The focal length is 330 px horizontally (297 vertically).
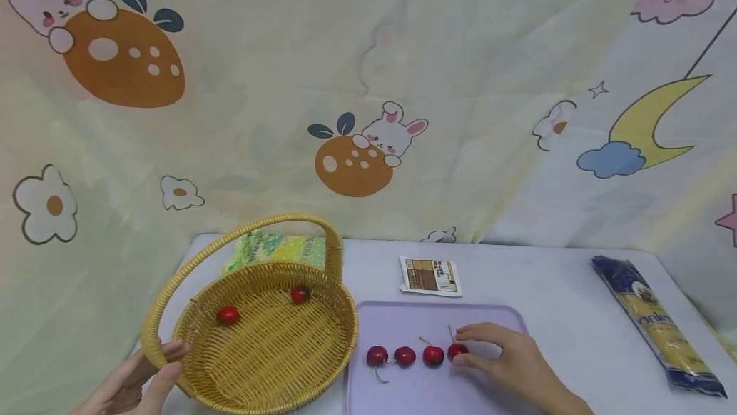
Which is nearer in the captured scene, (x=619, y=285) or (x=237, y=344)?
(x=237, y=344)

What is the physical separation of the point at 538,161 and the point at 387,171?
0.864 ft

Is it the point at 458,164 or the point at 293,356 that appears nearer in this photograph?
the point at 293,356

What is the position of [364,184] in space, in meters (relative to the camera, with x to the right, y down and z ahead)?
(-0.006, -0.044, 0.581)

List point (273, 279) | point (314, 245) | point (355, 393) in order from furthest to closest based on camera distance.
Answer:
point (314, 245) → point (273, 279) → point (355, 393)

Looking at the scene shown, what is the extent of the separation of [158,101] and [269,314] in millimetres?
390

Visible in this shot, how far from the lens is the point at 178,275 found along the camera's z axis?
0.302 metres

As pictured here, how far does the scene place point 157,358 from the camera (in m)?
0.321

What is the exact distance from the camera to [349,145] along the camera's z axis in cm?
53.1

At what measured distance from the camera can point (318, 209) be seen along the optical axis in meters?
0.639

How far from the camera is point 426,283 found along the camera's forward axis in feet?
2.045

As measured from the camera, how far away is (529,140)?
0.548 m

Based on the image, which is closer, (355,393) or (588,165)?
(355,393)

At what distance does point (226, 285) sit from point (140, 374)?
0.639ft

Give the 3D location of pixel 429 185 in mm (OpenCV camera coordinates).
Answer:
(109, -43, 596)

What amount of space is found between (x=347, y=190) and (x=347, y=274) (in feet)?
0.622

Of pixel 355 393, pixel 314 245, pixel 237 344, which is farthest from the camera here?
pixel 314 245

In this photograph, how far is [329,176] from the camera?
1.905ft

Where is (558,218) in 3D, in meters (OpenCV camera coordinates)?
(0.391, 0.025, 0.678)

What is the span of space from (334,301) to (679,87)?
62.8 centimetres

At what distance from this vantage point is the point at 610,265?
65.3cm

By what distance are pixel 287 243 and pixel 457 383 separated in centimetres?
40.6

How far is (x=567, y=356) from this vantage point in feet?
1.745
